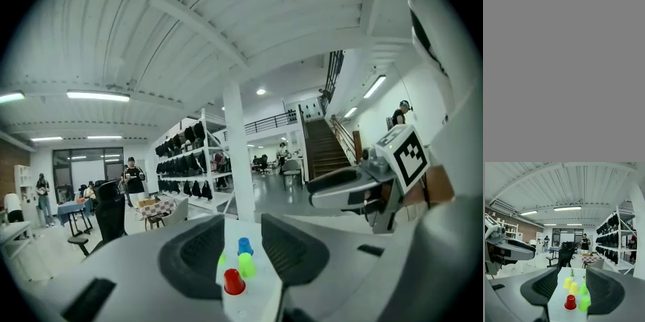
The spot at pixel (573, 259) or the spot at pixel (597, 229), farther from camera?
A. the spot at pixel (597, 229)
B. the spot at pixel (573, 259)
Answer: B
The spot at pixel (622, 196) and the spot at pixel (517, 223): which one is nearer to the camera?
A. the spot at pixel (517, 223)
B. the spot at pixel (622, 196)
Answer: B
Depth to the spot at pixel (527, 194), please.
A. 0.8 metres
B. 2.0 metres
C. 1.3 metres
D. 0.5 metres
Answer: B
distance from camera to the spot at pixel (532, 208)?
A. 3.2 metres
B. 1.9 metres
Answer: A
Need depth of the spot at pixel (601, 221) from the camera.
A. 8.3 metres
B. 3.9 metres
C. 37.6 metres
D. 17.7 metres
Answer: B
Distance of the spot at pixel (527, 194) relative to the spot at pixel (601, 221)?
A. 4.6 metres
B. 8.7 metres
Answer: A
